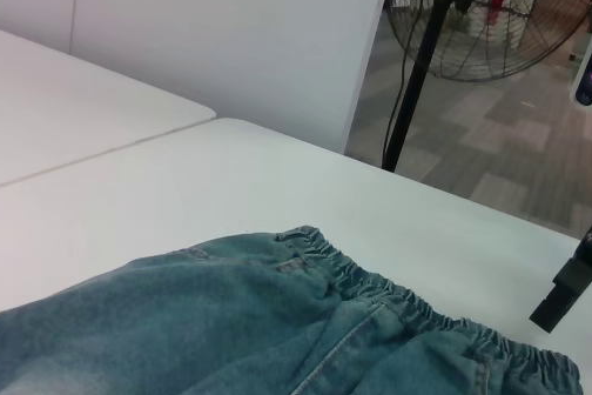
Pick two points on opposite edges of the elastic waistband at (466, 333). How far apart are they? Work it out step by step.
Real size ~ 22.2 cm
Edges: (277, 236), (582, 392)
Size in the image = sqrt((582 - 277)**2 + (392 - 236)**2) = 343 px
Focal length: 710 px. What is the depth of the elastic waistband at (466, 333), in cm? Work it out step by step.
Distance from the camera = focal length * real size / size in the image = 710 * 22.2 / 343 = 46.0 cm
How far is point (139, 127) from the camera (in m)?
0.73
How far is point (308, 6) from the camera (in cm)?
83.3
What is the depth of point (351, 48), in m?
0.84
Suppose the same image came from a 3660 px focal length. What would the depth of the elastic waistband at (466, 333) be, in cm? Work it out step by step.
Distance from the camera = focal length * real size / size in the image = 3660 * 22.2 / 343 = 236.9 cm
